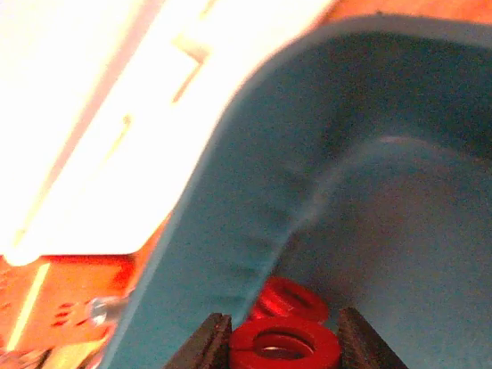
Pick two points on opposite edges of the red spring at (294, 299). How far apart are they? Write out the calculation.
Physical size ~ 2.9 cm
Opposite edges: (258, 297), (323, 301)
Size in pixels = sqrt((323 - 258)**2 + (301 - 297)**2) = 65 px
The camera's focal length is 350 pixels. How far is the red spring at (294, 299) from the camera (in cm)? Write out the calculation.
Distance = focal length * physical size / size in pixels = 350 * 2.9 / 65 = 15.6 cm
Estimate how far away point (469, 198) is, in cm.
12.9
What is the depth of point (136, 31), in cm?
13.5
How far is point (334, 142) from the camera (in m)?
0.15
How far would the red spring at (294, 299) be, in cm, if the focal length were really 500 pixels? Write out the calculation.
Distance = focal length * physical size / size in pixels = 500 * 2.9 / 65 = 22.3 cm
